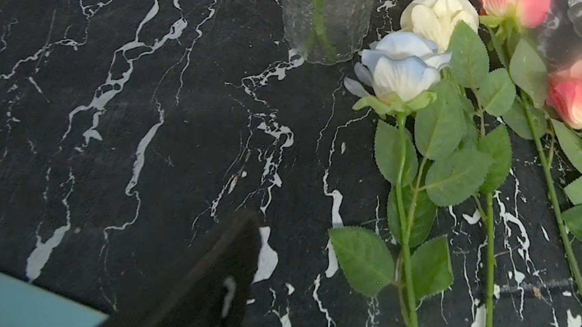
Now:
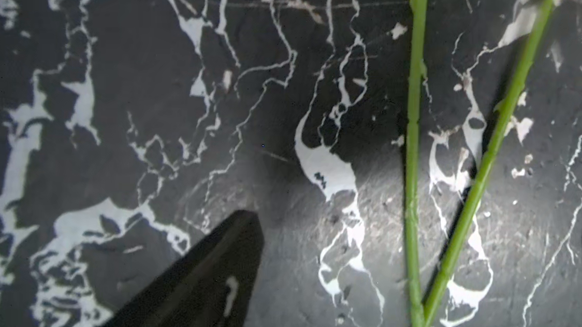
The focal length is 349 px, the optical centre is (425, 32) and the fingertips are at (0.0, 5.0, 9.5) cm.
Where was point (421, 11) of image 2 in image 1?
out of view
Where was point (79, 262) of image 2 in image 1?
out of view
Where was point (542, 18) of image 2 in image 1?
[489, 315]
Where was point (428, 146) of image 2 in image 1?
out of view
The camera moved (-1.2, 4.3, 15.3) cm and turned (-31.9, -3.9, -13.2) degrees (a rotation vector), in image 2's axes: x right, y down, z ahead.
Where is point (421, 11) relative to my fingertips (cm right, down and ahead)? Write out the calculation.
In image 1: out of view, so can't triangulate
Estimated depth ≈ 13.8 cm
Right of the camera = (x - centre x) × depth / focal length = (421 - 425) × 13.8 / 349 = -0.2 cm
Down from the camera = (y - centre y) × depth / focal length = (11 - 32) × 13.8 / 349 = -0.8 cm
Offset = (right, down, depth) - fingertips = (-0.2, -0.8, 13.8) - (0.0, 5.0, 9.5) = (-0.2, -5.8, 4.3) cm
If I closed now, would that point be between the fingertips? no
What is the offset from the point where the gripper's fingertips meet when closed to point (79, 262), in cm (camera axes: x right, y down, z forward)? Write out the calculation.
In image 1: out of view, so can't triangulate
Estimated depth ≈ 11.7 cm
Right of the camera ≈ -11.7 cm
Down from the camera ≈ 7.3 cm
Offset = (right, down, depth) - fingertips = (-11.7, 7.3, 11.7) - (0.0, 5.0, 9.5) = (-11.7, 2.3, 2.2) cm
If I closed now, would that point be between the fingertips? no
